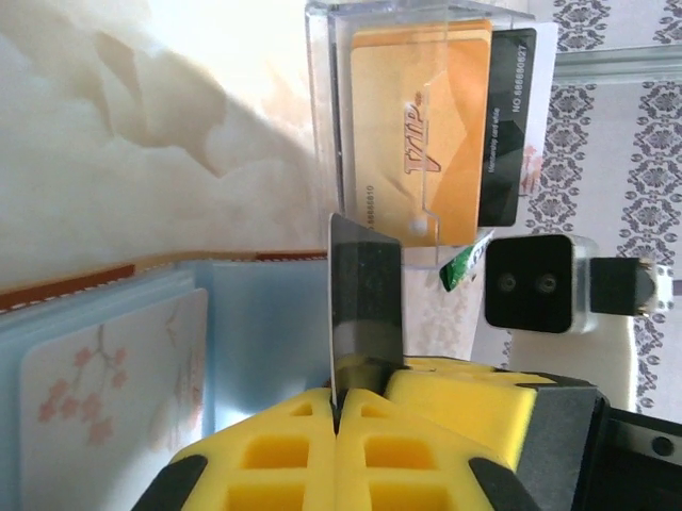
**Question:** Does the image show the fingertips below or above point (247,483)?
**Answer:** above

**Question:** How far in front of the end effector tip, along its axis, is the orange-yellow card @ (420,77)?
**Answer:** 0.115 m

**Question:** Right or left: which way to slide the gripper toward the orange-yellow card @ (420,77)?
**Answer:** right

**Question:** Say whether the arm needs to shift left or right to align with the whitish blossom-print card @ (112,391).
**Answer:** left

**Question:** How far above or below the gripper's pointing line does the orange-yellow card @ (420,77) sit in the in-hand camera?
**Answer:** up 0.064 m

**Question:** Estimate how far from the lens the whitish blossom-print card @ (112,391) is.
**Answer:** 0.095 m

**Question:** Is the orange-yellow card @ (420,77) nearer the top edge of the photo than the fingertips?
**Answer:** yes

